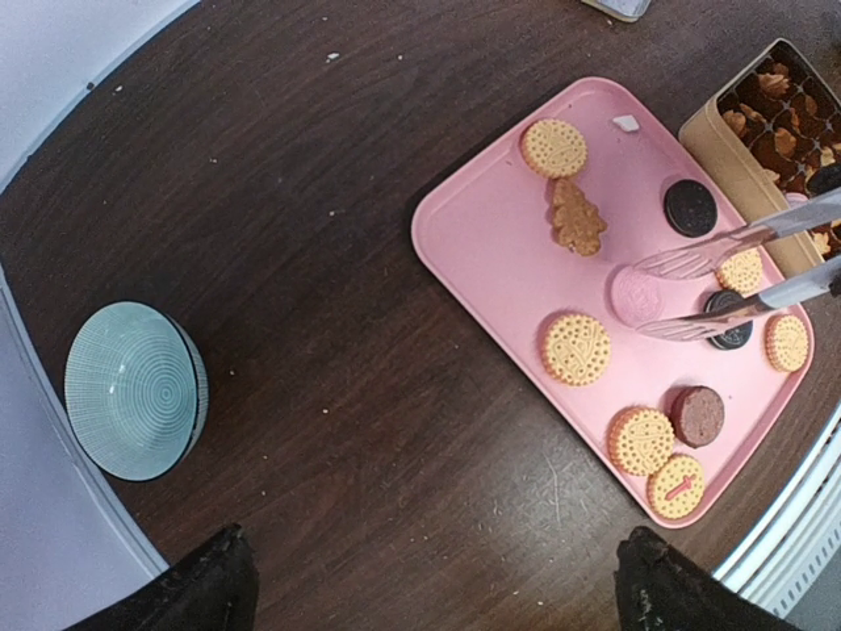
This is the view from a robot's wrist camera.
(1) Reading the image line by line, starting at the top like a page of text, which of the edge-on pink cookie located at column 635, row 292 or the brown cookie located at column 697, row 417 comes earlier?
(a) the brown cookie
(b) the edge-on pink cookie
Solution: (b) the edge-on pink cookie
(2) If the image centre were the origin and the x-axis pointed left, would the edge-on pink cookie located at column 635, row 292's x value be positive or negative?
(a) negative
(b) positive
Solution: (a) negative
